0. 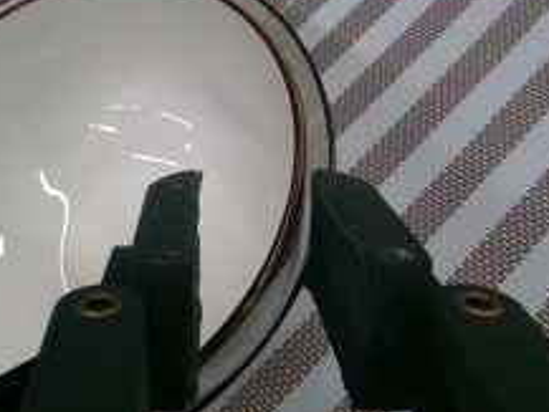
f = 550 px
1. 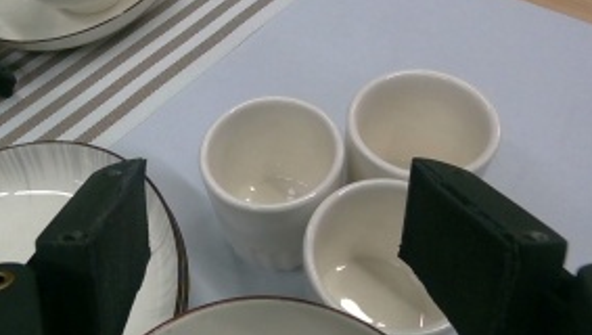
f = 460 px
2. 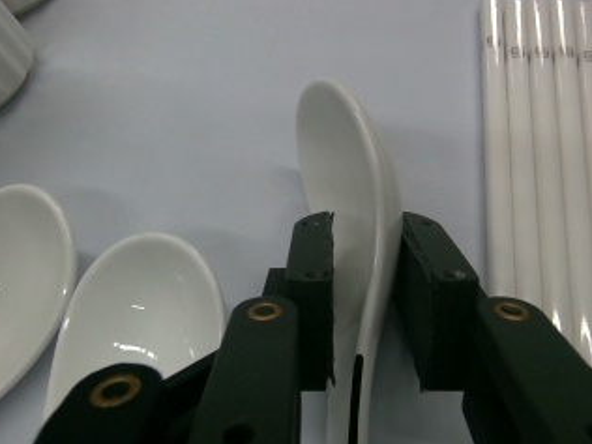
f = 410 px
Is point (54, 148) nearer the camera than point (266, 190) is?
no
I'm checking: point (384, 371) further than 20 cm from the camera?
no
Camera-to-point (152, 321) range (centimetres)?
10.1 cm
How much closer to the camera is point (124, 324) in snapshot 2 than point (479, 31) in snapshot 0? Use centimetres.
9.7 cm
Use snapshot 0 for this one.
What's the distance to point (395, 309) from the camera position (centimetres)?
7.3 cm
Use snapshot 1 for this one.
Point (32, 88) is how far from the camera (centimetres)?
32.3 cm
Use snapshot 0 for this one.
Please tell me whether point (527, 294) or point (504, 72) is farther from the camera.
point (504, 72)
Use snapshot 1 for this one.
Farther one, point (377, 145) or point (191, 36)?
point (191, 36)
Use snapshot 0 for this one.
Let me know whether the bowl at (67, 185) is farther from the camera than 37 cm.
no
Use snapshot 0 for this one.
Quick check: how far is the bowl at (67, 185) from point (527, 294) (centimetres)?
14.5 cm
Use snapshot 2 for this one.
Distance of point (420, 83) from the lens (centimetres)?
14.3 cm
